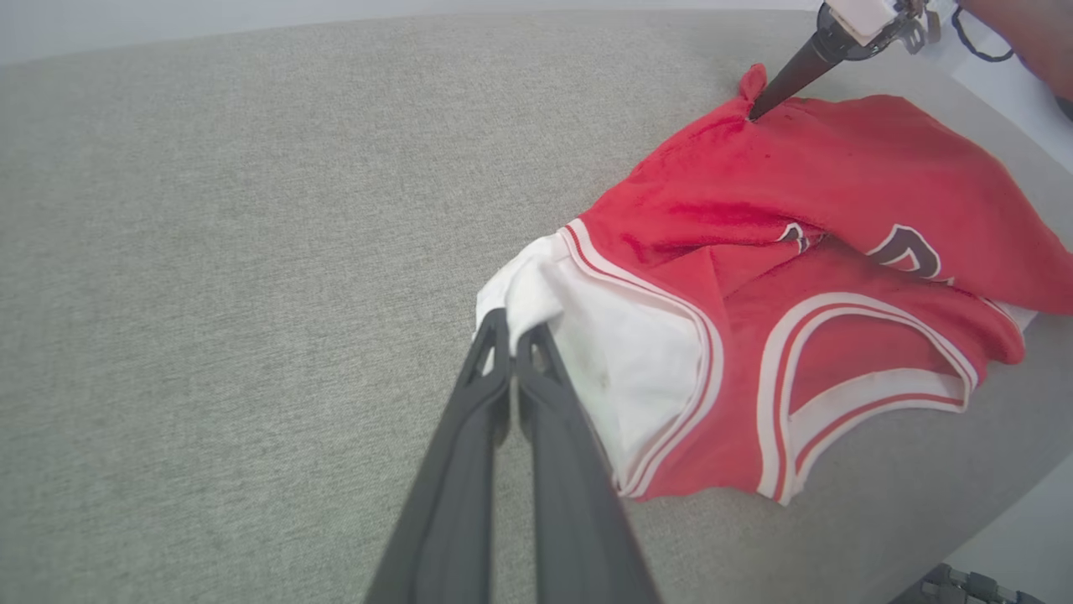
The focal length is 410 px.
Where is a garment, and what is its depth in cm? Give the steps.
Location: (788, 290)
Edges: (662, 145), (875, 414)
Size in pixels = √((875 − 662)² + (414 − 145)²) = 343 px
Real size ≈ 19.4 cm
Distance from the camera = focal length × real size ÷ size in pixels = 410 × 19.4 ÷ 343 = 23.2 cm
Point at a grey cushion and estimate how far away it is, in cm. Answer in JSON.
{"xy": [277, 185], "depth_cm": 22.4}
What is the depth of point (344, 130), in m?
0.253
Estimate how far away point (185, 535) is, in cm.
14.4
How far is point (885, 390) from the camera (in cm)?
21.6
